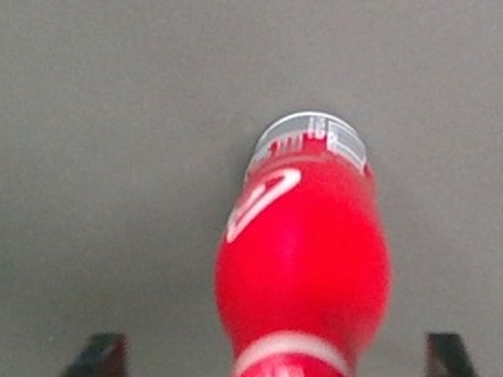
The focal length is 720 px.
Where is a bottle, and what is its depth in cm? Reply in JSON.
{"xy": [299, 303], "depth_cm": 16.0}
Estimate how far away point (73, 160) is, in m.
0.319
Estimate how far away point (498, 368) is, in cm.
34.2
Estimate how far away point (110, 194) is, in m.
0.322
